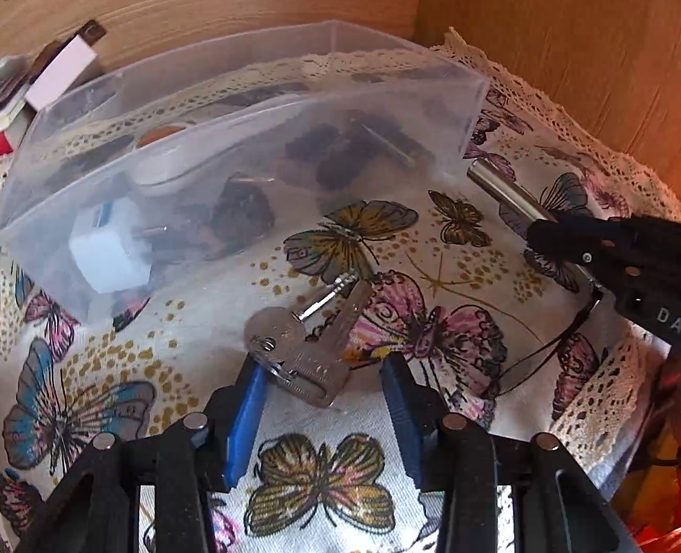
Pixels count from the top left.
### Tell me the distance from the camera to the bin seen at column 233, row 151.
Approximately 10.5 cm.

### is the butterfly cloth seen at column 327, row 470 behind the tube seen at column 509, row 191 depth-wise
nope

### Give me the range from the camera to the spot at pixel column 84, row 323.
I'd estimate 11.8 cm.

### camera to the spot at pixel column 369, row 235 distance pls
16.4 cm or so.

